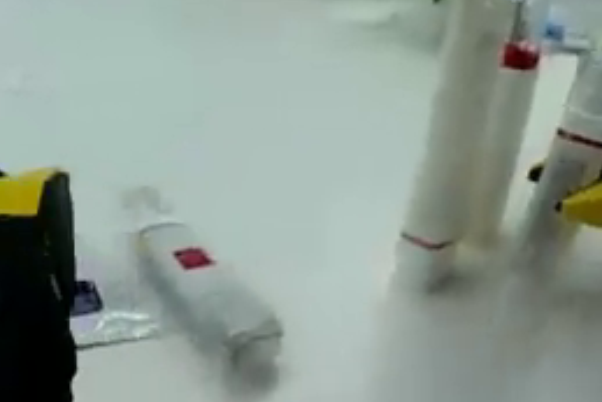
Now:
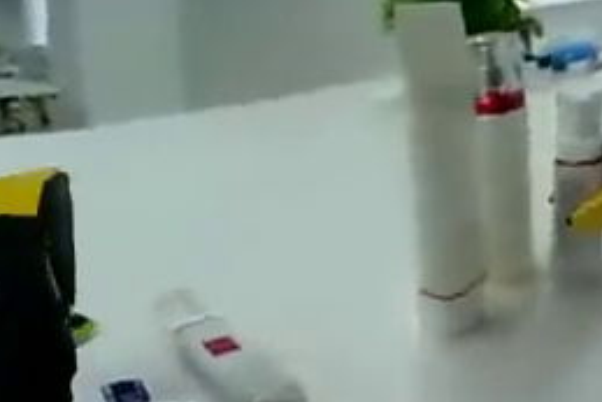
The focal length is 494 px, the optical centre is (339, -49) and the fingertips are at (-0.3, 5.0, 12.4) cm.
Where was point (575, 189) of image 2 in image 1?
[576, 167]
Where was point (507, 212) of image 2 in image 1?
[496, 172]
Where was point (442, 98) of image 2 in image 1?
[482, 43]
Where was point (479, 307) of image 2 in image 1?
[451, 263]
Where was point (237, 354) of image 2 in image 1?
[210, 270]
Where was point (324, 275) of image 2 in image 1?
[293, 193]
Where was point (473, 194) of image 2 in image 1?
[478, 146]
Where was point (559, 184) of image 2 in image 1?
[555, 157]
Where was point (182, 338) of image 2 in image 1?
[146, 241]
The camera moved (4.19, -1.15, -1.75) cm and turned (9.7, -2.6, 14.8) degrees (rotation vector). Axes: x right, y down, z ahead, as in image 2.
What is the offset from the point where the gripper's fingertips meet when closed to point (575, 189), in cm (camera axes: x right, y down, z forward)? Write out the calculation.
Match in image 1: (576, 167)
Lens distortion: large, but it has little effect on this depth
Corrected for the turn = (576, 167) rotated by (-9.7, 2.6, -14.8) degrees = (690, 200)
Parallax in x = 690 - 575 = 115 px
Pixels from centre = 690 - 339 = 351 px
Depth = (focal length * move right - pixels from centre * move ahead) / parallax = (494 * 4.19 - 351 * (-1.75)) / 115 = (2069.86 - (-614.25)) / 115 = 2684.11 / 115 = 23.3 cm
Right of the camera: about 13.3 cm
Down from the camera: about 13.5 cm
From the fingertips = (right, down, depth) - fingertips = (13.3, 13.5, 23.3) - (-0.3, 5.0, 12.4) = (13.6, 8.5, 10.9) cm
If I closed now, would that point be between the fingertips? no
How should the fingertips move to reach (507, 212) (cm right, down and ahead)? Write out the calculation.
Match in image 1: (496, 172)
Lens distortion: large, but it has little effect on this depth
Corrected for the turn = (496, 172) rotated by (-9.7, 2.6, -14.8) degrees = (605, 228)
Parallax in x = 605 - 507 = 98 px
Pixels from centre = 605 - 339 = 266 px
Depth = (focal length * move right - pixels from centre * move ahead) / parallax = (494 * 4.19 - 266 * (-1.75)) / 98 = (2069.86 - (-465.5)) / 98 = 2535.36 / 98 = 25.9 cm
Right of the camera: about 10.3 cm
Down from the camera: about 16.0 cm
From the fingertips = (right, down, depth) - fingertips = (10.3, 16.0, 25.9) - (-0.3, 5.0, 12.4) = (10.6, 11.0, 13.5) cm
If I closed now, would that point be between the fingertips? no
